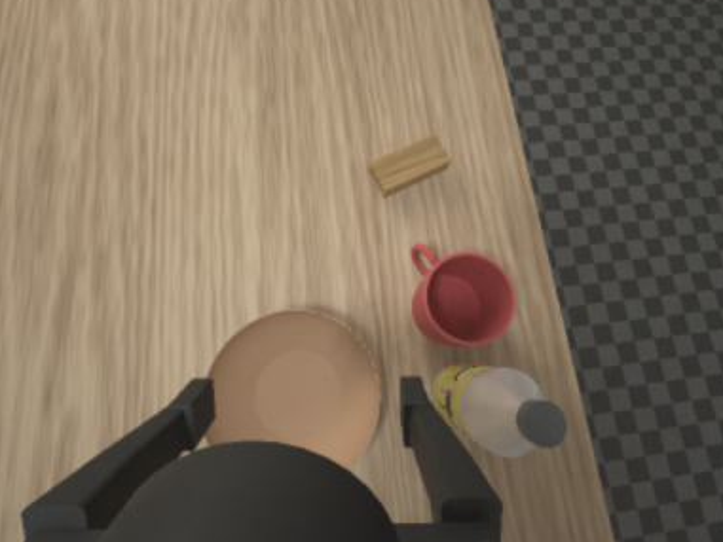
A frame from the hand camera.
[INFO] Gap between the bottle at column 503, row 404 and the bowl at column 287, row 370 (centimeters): 6.5 cm
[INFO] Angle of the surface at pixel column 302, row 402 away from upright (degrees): 90°
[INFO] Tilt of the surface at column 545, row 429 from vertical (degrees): 90°
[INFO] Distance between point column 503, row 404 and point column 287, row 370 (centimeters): 26.2 cm
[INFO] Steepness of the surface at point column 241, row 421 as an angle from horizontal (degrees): 39°
